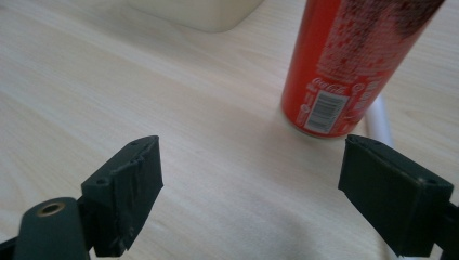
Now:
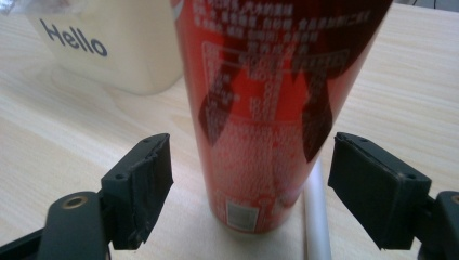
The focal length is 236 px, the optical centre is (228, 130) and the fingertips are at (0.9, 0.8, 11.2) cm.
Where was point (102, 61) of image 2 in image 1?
out of view
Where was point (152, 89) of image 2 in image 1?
[219, 27]
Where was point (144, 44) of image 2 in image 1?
out of view
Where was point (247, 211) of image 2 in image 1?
[335, 102]
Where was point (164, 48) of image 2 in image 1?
out of view
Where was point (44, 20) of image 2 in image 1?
out of view
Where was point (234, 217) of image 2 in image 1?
[318, 113]
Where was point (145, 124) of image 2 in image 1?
[215, 54]
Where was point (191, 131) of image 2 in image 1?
[258, 62]
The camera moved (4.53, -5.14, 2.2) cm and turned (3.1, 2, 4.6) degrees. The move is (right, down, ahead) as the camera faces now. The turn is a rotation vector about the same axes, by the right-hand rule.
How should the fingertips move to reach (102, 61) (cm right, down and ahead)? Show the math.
Same point in image 1: out of view, so can't triangulate
Estimated depth ~ 20.3 cm
Right of the camera ~ -11.0 cm
Down from the camera ~ -6.0 cm
From the fingertips = (right, down, depth) - fingertips = (-11.0, -6.0, 20.3) - (0.9, 0.8, 11.2) = (-11.9, -6.8, 9.1) cm
If I closed now, would that point be between the fingertips? no
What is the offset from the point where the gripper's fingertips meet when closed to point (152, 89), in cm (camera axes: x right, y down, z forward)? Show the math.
Same point in image 1: (219, 27)
Lens distortion: small
Corrected for the turn = (219, 27) rotated by (-3.1, -2, -4.6) degrees = (203, 43)
Disparity in x = 203 - 152 = 51 px
Pixels from centre = 203 - 228 = -25 px
Depth = (focal length * move right - pixels from centre * move ahead) / disparity = (236 * 4.53 - (-25) * 2.2) / 51 = (1069.08 - (-55)) / 51 = 1124.08 / 51 = 22.0 cm
Right of the camera = (x - centre x) * depth / focal length = (152 - 228) * 22.0 / 236 = -7.1 cm
Down from the camera = (y - centre y) * depth / focal length = (89 - 130) * 22.0 / 236 = -3.8 cm
From the fingertips = (right, down, depth) - fingertips = (-7.1, -3.8, 22.0) - (0.9, 0.8, 11.2) = (-8.0, -4.6, 10.8) cm
If I closed now, would that point be between the fingertips? no
